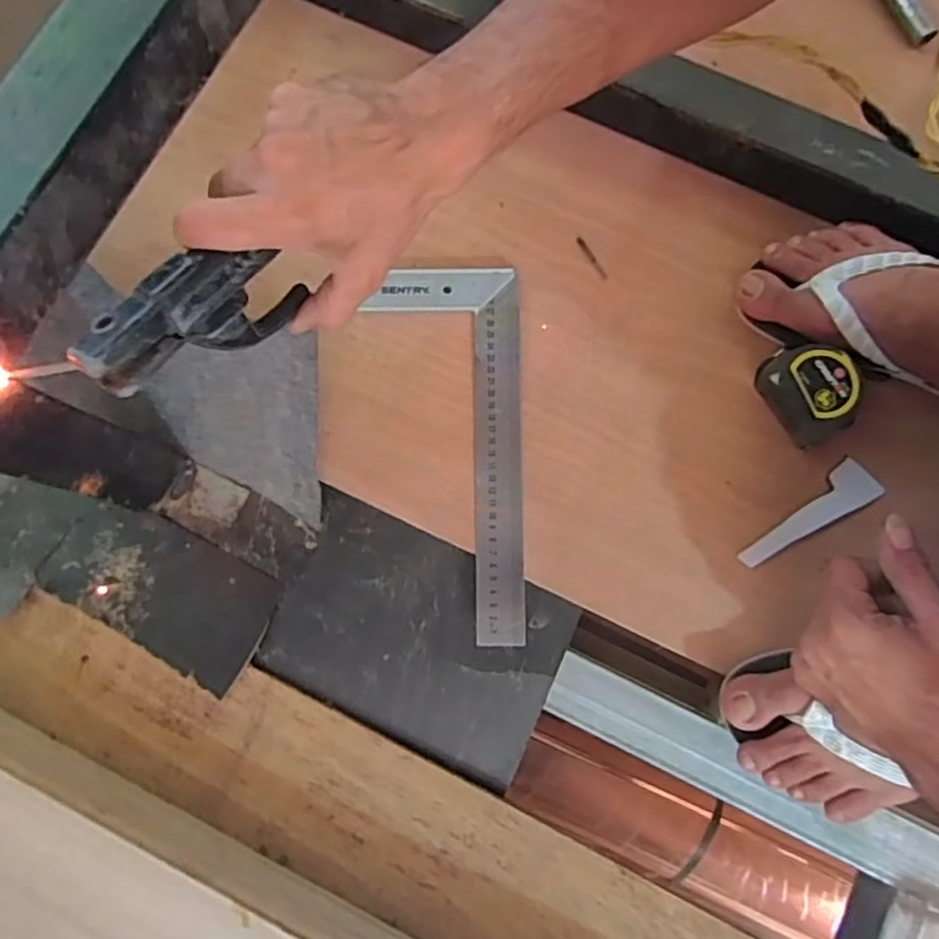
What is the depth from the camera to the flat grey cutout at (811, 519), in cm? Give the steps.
Edges: (749, 568), (866, 470)
True size parallel to the image plane: about 12.1 cm
Size in the image = sqrt((866 - 749)^2 + (568 - 470)^2) = 153 px
Focal length: about 670 px
Depth = focal length * true size / size in the image = 670 * 12.1 / 153 = 53.0 cm
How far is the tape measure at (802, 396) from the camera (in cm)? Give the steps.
Edges: (781, 348), (841, 431)
True size parallel to the image plane: about 8.1 cm
Size in the image = sqrt((841 - 781)^2 + (431 - 348)^2) = 102 px
Depth = focal length * true size / size in the image = 670 * 8.1 / 102 = 53.2 cm
